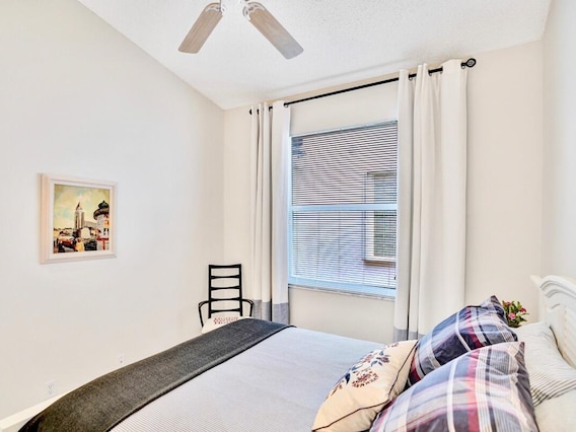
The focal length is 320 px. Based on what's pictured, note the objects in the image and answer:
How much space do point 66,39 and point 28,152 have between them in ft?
2.96

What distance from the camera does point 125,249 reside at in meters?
2.77

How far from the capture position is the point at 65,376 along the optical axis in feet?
7.77

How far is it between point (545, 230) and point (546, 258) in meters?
0.18

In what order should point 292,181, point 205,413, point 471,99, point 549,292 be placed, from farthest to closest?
point 292,181 > point 471,99 > point 549,292 > point 205,413

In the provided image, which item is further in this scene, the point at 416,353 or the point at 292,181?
the point at 292,181

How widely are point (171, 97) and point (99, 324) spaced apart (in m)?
2.14

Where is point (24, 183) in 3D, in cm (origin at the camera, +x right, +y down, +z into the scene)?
(-175, -22, 216)

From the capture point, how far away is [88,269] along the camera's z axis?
252 cm

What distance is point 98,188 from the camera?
2560 mm

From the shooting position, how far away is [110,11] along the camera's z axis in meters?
2.48

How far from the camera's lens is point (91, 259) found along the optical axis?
8.31 feet

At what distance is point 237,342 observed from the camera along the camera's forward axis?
6.42 ft

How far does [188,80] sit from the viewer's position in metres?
3.25

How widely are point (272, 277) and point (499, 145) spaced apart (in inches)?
90.1

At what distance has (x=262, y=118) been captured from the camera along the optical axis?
335 cm

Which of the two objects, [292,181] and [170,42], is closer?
[170,42]

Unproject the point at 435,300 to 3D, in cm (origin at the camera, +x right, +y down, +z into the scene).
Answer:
(114, 65, 241)

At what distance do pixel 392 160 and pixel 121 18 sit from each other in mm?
2508

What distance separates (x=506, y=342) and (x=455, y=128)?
5.86ft

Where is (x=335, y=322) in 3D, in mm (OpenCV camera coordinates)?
(458, 1031, 3040)

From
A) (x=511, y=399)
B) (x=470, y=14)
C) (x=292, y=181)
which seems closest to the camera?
(x=511, y=399)
